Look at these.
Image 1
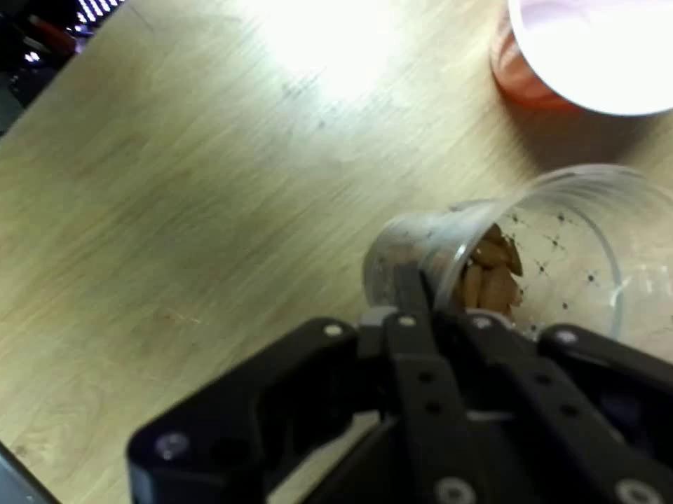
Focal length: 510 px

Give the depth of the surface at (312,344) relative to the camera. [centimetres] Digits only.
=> 11.4
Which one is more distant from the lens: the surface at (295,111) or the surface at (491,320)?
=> surface at (295,111)
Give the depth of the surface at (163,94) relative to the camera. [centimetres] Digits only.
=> 33.4
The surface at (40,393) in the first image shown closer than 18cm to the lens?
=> no
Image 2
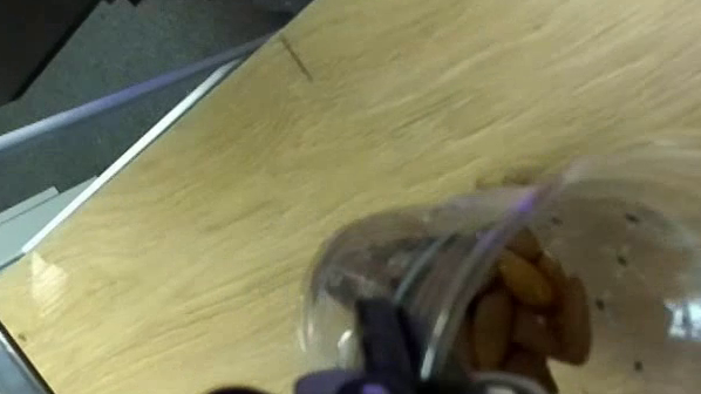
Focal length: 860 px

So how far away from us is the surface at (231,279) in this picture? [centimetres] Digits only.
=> 46.8
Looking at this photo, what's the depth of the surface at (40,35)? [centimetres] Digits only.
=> 59.7
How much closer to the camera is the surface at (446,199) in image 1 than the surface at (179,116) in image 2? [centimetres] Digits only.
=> 12.0
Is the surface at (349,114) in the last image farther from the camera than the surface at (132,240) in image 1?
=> yes
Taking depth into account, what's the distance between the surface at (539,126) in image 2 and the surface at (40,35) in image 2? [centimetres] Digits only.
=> 37.3
